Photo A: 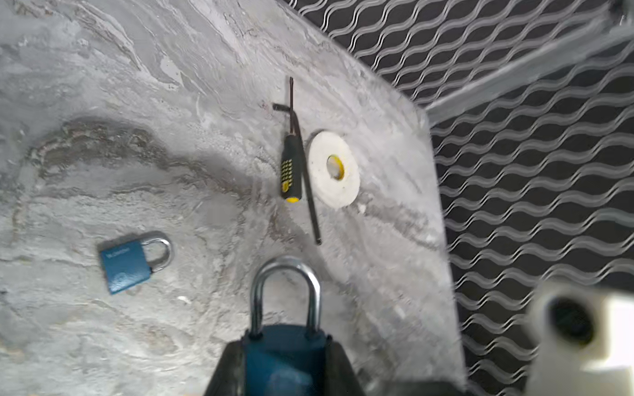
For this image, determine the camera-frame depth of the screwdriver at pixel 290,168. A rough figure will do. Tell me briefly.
Around 41 centimetres.
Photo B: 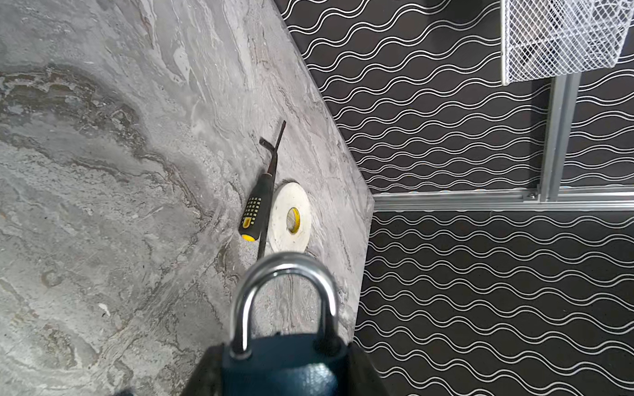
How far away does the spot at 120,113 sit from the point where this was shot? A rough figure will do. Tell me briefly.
Somewhere near 26 centimetres.
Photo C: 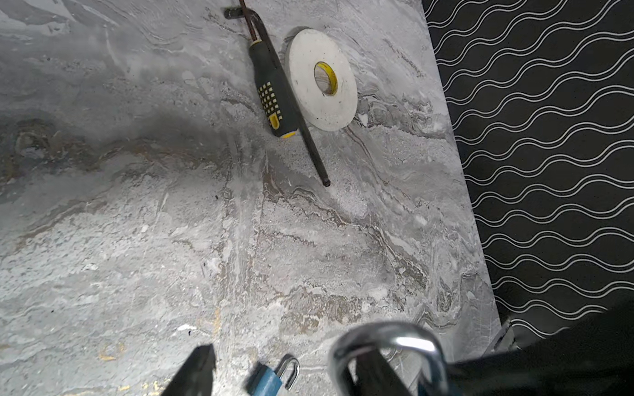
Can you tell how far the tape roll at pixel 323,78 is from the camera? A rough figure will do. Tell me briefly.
Roughly 38 centimetres.
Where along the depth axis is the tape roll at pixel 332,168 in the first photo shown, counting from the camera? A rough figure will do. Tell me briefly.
Approximately 51 centimetres.
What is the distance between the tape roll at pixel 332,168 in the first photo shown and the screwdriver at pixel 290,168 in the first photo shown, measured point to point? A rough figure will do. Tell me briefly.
Around 11 centimetres, point to point.
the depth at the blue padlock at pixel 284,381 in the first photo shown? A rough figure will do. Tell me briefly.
Its depth is about 8 centimetres.
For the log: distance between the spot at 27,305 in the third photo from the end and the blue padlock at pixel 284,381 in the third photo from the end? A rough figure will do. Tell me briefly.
Somewhere around 26 centimetres.
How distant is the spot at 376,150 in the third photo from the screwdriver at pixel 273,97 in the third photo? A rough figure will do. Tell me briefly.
It's about 20 centimetres.
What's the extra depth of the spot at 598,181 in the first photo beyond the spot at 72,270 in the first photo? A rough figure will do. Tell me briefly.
Looks like 36 centimetres.
